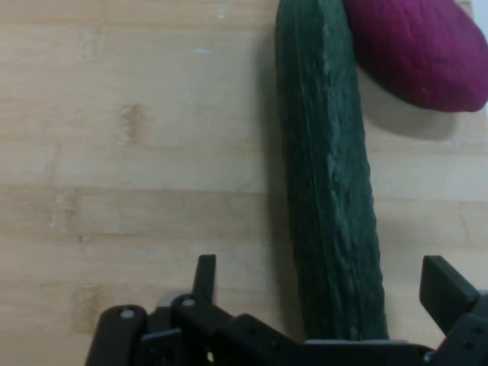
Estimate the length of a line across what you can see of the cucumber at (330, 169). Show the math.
Physical span ≈ 3.6 cm
Endpoints: (286, 174), (368, 165)
Span in pixels = sqrt((368 - 286)^2 + (174 - 165)^2) = 82 px
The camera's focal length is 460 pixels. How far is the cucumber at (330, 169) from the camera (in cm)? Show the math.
Distance = focal length * physical span / span in pixels = 460 * 3.6 / 82 = 20.2 cm
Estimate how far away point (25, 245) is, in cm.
22.8
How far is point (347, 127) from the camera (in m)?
0.203
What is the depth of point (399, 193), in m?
0.234
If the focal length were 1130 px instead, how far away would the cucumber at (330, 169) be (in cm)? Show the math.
Distance = focal length * physical span / span in pixels = 1130 * 3.6 / 82 = 49.6 cm
